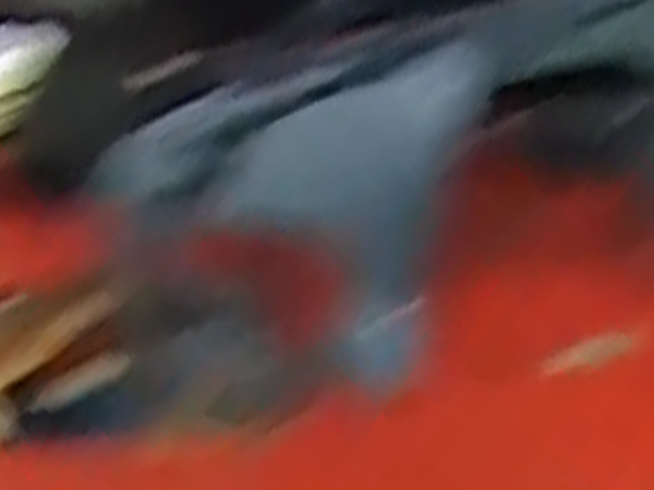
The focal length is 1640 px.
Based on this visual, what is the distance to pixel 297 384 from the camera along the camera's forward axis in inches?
36.90

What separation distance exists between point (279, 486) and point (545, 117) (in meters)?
0.348

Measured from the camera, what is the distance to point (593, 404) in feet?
2.794

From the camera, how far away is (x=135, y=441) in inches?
40.06

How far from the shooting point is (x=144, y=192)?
86.2cm

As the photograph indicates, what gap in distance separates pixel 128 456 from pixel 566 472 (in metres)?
0.284

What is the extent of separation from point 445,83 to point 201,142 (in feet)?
0.446

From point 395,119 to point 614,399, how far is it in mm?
185

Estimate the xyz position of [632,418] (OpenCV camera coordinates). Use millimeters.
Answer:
(160, 91, 846)

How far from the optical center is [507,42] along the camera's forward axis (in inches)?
29.25

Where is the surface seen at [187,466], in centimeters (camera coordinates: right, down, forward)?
(-8.5, 13.6, 100.9)

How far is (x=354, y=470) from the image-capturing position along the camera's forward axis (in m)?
0.965

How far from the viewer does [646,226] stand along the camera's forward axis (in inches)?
29.46

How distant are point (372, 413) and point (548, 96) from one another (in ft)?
0.878

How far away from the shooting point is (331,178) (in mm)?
877

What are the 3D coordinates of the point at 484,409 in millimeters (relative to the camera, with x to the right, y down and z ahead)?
(86, 90, 894)

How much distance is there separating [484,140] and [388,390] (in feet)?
0.625

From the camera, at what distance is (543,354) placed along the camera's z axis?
0.850 m

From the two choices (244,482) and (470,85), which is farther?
(244,482)
